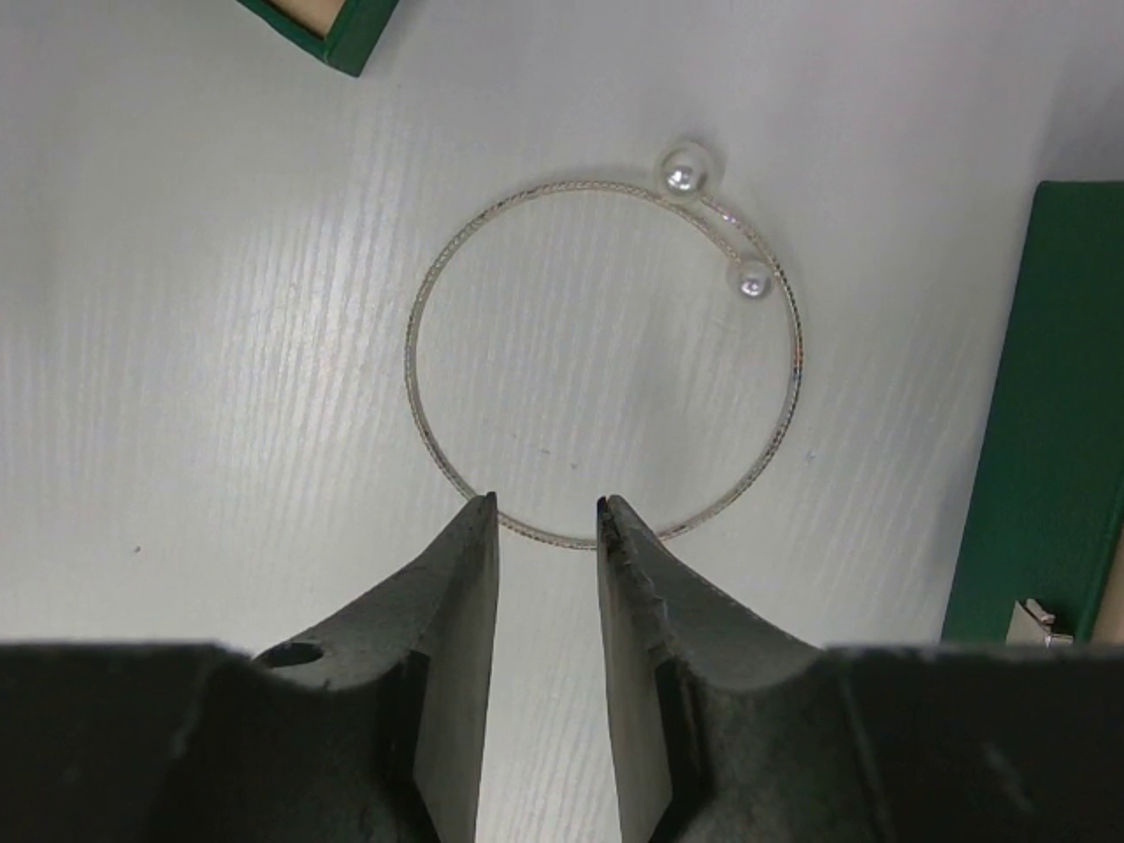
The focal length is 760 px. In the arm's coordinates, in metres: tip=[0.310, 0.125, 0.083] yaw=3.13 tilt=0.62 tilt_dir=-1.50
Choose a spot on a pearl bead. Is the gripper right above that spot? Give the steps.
Pearl bead: at (689, 165)
Going straight down, the gripper lands at: (562, 414)
Gap right in the image ≈ 0.032 m
Gap up in the image ≈ 0.068 m
Image right, in the arm's axes = (cos(yaw), sin(yaw)) = (cos(3.13), sin(3.13)) = (-1.000, 0.012)
Image up, in the arm's axes = (-sin(yaw), cos(yaw)) = (-0.012, -1.000)
Move = gap right * image right + gap up * image up = 0.032 * (-1.000, 0.012) + 0.068 * (-0.012, -1.000) = (-0.033, -0.068) m
New position = tip + move = (0.310, 0.125) + (-0.033, -0.068) = (0.277, 0.057) m
Distance to move = sqrt((-0.033)^2 + (-0.068)^2) = 0.076 m
Lined up (within 0.02 m)? 0.076 >= 0.02, so no
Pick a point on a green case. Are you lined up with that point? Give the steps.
Green case: at (1117, 232)
Going straight down, the gripper lands at: (562, 414)
Gap right in the image ≈ 0.120 m
Gap up in the image ≈ 0.053 m
Image right, in the arm's axes = (cos(yaw), sin(yaw)) = (cos(3.13), sin(3.13)) = (-1.000, 0.012)
Image up, in the arm's axes = (-sin(yaw), cos(yaw)) = (-0.012, -1.000)
Move = gap right * image right + gap up * image up = 0.120 * (-1.000, 0.012) + 0.053 * (-0.012, -1.000) = (-0.121, -0.052) m
New position = tip + move = (0.310, 0.125) + (-0.121, -0.052) = (0.189, 0.073) m
Distance to move = sqrt((-0.121)^2 + (-0.052)^2) = 0.132 m
Lined up (within 0.02 m)? 0.132 >= 0.02, so no
